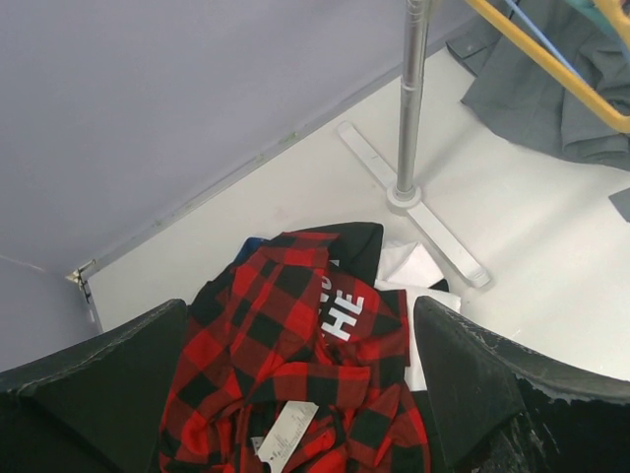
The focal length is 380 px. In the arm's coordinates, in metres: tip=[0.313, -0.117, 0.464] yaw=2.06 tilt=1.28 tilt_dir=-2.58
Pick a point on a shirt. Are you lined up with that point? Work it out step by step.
Shirt: pixel (289, 327)
Going straight down, the gripper lands at: (376, 383)
Gap right in the image ~ -0.095 m
Gap up in the image ~ 0.061 m
Image right, in the arm's axes = (cos(yaw), sin(yaw)) = (cos(2.06), sin(2.06)) = (-0.470, 0.883)
Image up, in the arm's axes = (-sin(yaw), cos(yaw)) = (-0.883, -0.470)
Move = gap right * image right + gap up * image up = -0.095 * (-0.470, 0.883) + 0.061 * (-0.883, -0.470) = (-0.009, -0.113) m
Target = tip + move = (0.313, -0.117) + (-0.009, -0.113) = (0.304, -0.230) m
Distance to move = sqrt((-0.009)**2 + (-0.113)**2) = 0.113 m
Lined up (within 0.02 m)? 0.113 >= 0.02, so no
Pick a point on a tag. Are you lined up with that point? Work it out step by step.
Tag: pixel (279, 445)
Going straight down, the gripper lands at: (376, 383)
Gap right in the image ~ -0.108 m
Gap up in the image ~ -0.067 m
Image right, in the arm's axes = (cos(yaw), sin(yaw)) = (cos(2.06), sin(2.06)) = (-0.470, 0.883)
Image up, in the arm's axes = (-sin(yaw), cos(yaw)) = (-0.883, -0.470)
Move = gap right * image right + gap up * image up = -0.108 * (-0.470, 0.883) + (-0.067) * (-0.883, -0.470) = (0.110, -0.064) m
Target = tip + move = (0.313, -0.117) + (0.110, -0.064) = (0.423, -0.181) m
Distance to move = sqrt(0.110**2 + (-0.064)**2) = 0.127 m
Lined up (within 0.02 m)? 0.127 >= 0.02, so no
